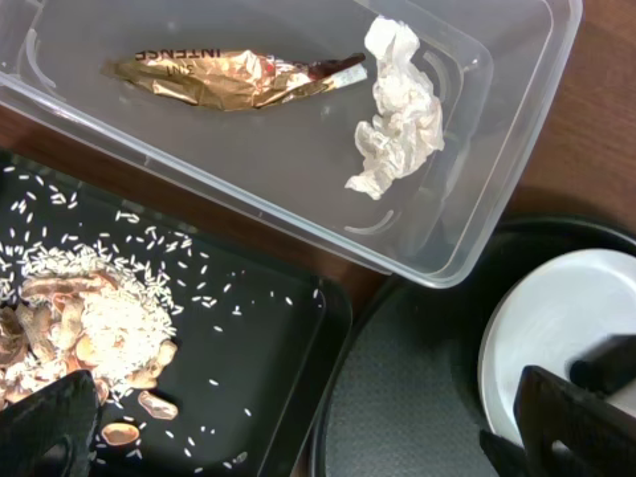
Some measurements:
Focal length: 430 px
what sideways move puts the gripper in line with the small black tray near <273, 353>, in mm? Answer in a sentence. -> The arm's lateral step to align the jaws with the small black tray near <273, 353> is 27 mm left.
Report the wrapper near <223, 80>'s offset above or below the gripper's aim line in the gripper frame. Give it in mm. Answer in a sentence. -> For the arm to point straight at the wrapper near <223, 80>, its up/down shift in the gripper's own frame is 43 mm up.
How far should I advance the hand so its fingertips are level with the tissue, in mm? Answer in a sentence. -> The approach-axis offset between the TCP and the tissue is 209 mm.
In the end effector frame, what up/down move lines me up with the tissue, in mm? Answer in a sentence. -> The up/down move of the end effector in its own frame that lines it up with the tissue is 7 mm up.
